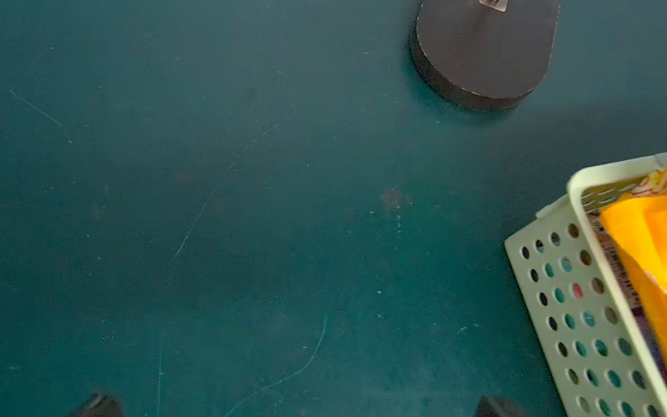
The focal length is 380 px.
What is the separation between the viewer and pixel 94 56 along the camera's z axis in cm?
29.0

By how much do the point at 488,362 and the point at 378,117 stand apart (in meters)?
0.186

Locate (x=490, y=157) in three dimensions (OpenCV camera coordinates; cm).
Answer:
(12.4, -3.9, 31.7)

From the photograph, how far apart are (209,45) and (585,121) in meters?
0.328

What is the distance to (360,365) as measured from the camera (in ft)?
0.807

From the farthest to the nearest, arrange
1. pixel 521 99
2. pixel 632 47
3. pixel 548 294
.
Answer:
pixel 632 47 → pixel 521 99 → pixel 548 294

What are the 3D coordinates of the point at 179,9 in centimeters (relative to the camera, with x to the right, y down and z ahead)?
(-13.8, -16.5, 32.0)

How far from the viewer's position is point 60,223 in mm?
243

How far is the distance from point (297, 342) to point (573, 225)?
0.175m

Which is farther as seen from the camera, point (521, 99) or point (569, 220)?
point (521, 99)

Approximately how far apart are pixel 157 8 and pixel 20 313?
0.821ft

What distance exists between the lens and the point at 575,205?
8.49 inches

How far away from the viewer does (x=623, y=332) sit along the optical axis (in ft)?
0.672

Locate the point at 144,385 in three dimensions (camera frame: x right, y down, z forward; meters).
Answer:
(-0.116, 0.101, 0.220)

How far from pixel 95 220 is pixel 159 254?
5.2cm

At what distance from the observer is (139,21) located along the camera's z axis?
0.309m

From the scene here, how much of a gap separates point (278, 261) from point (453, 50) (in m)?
0.221

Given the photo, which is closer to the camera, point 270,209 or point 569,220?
point 569,220

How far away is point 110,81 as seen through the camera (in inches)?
11.22

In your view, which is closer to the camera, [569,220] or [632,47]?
[569,220]

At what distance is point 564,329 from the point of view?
0.242 m

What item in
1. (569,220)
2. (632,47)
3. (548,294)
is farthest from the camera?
(632,47)

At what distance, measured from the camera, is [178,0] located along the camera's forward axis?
0.323 meters
